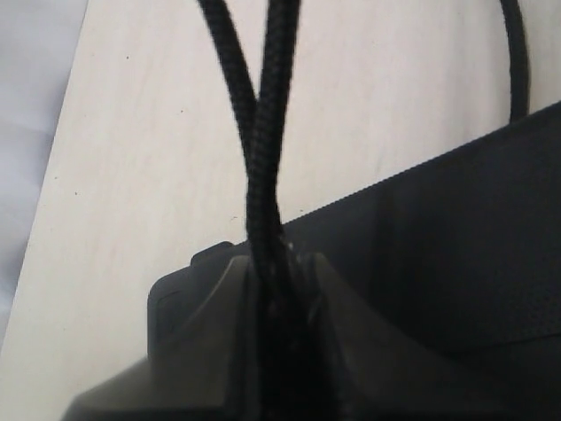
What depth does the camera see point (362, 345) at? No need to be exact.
Looks like 7 cm.
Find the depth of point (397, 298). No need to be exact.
Approximately 14 cm.
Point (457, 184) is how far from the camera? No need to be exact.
Approximately 13 cm.
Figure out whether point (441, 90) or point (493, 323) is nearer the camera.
Point (493, 323), I think.
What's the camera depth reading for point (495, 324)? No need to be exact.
Approximately 12 cm.
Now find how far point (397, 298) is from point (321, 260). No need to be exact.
My estimate is 4 cm.
